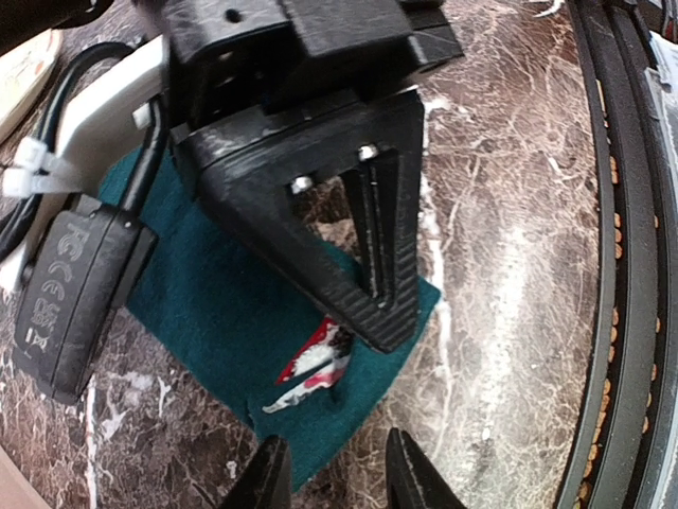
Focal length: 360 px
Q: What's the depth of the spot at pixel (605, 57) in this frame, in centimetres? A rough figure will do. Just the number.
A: 18
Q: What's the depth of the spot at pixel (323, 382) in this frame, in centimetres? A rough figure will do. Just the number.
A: 13
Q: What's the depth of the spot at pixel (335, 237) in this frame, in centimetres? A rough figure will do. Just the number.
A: 16
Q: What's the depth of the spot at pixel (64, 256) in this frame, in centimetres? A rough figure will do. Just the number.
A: 7
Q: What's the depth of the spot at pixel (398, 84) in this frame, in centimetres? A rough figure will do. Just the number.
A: 8
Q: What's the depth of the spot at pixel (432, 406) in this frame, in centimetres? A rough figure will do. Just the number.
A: 13
